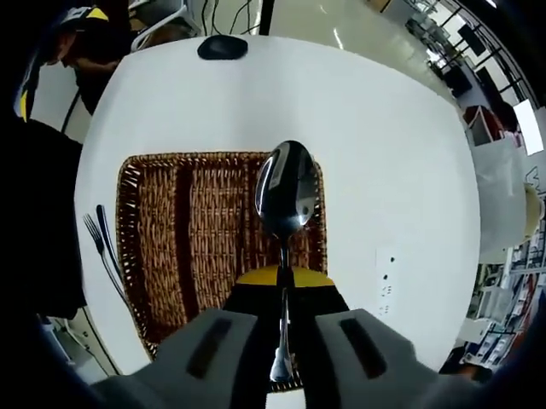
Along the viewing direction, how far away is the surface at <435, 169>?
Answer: 32.1 cm
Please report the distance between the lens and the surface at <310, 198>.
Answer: 13.0 cm
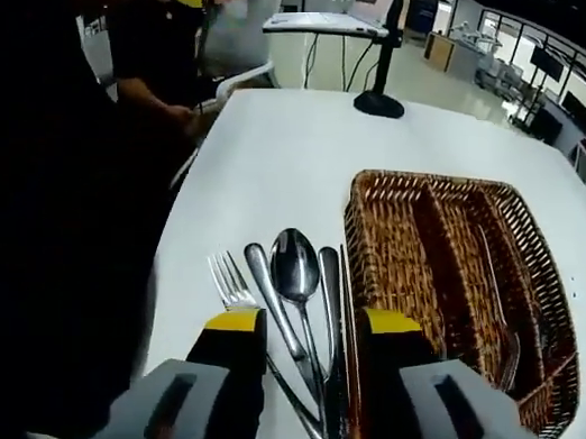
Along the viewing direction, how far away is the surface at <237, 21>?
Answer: 66.0 cm
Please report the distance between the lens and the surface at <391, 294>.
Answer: 19.6 cm
